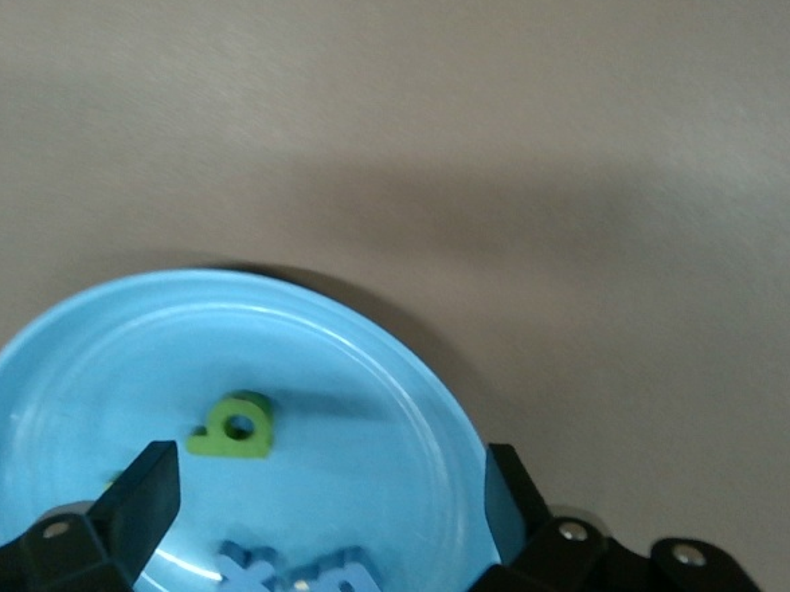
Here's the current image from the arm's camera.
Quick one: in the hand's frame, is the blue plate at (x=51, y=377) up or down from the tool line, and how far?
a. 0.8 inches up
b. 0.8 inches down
a
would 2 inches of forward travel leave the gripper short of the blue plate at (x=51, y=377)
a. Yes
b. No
b
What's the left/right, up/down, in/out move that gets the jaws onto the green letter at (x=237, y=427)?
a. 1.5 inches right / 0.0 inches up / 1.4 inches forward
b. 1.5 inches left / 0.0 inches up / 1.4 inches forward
b
